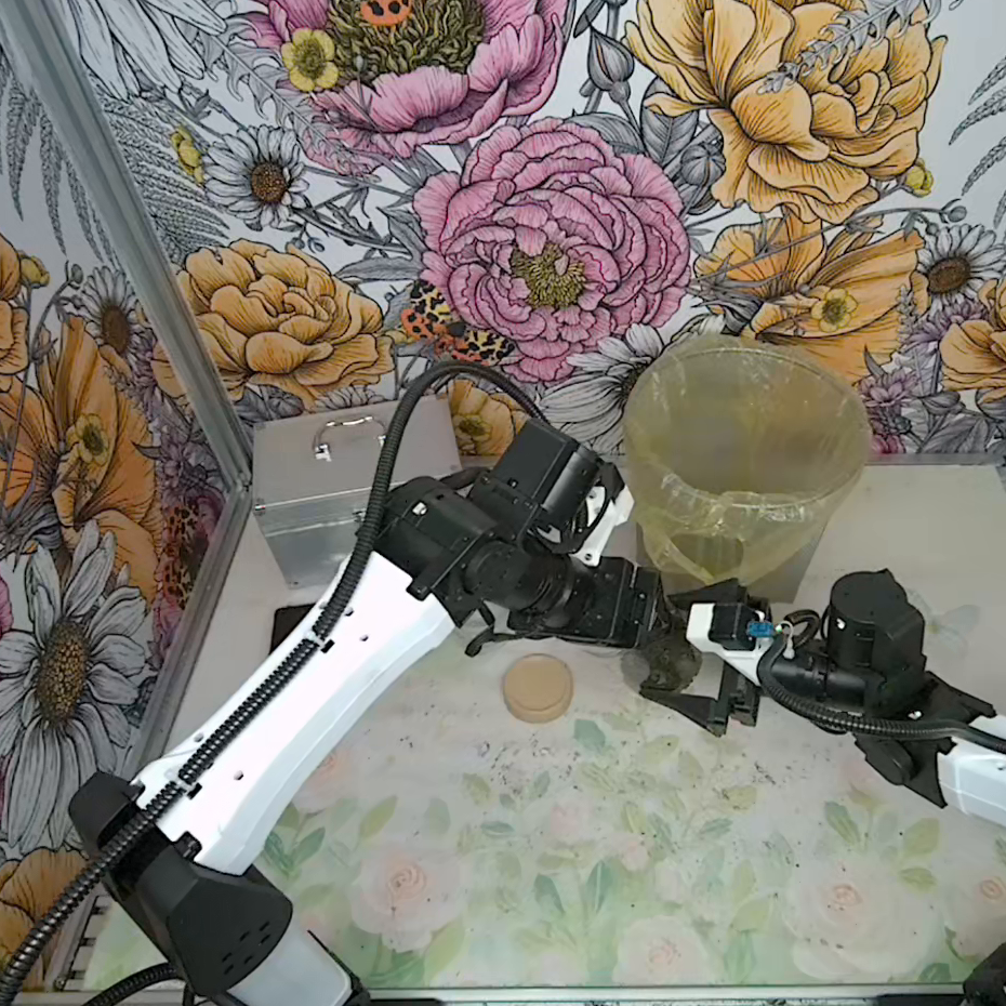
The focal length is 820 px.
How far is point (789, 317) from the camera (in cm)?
108.5
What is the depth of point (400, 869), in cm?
85.7
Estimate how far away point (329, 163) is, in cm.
93.1
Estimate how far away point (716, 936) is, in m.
0.815
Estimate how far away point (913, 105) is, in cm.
88.9
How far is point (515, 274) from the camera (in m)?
1.039
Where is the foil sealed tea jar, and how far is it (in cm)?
(669, 670), 75.5 cm
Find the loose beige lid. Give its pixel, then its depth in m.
(537, 687), 0.996 m
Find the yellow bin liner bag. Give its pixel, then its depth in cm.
(743, 447), 102.3 cm
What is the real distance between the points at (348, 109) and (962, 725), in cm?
85.5
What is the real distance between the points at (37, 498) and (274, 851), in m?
0.433
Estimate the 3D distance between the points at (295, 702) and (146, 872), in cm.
10.3
